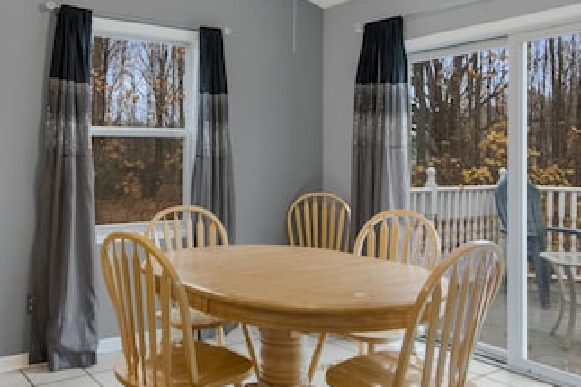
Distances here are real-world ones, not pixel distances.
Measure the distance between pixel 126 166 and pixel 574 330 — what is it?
287 centimetres

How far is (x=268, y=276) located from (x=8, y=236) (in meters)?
1.82

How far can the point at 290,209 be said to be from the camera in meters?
4.21

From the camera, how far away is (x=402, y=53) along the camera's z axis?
13.0ft

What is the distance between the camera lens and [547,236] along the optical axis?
3493mm

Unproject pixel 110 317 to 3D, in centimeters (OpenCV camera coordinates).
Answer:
(-116, 79, 368)

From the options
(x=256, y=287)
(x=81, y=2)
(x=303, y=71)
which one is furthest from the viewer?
(x=303, y=71)

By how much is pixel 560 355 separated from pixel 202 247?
2.12 m

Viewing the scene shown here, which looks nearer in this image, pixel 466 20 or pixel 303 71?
pixel 466 20

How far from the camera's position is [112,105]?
12.3 ft

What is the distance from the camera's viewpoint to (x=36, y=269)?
3.35m

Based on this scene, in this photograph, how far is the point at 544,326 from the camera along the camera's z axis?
11.7 feet

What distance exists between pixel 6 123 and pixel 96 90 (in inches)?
25.4

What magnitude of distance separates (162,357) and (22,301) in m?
1.78

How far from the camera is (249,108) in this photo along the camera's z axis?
4.26 meters

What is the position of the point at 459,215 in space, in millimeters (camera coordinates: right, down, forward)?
(1103, 134, 3982)

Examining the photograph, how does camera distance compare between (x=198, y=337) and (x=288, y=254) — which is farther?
(x=198, y=337)

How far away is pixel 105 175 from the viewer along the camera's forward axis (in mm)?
3708

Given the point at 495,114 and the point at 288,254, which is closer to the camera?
the point at 288,254

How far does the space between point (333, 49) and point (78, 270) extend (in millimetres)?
2554

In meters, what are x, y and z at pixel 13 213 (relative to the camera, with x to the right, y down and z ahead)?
(-1.63, 0.11, 3.29)

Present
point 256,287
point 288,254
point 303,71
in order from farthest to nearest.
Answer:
point 303,71 → point 288,254 → point 256,287

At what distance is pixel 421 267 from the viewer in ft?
9.30
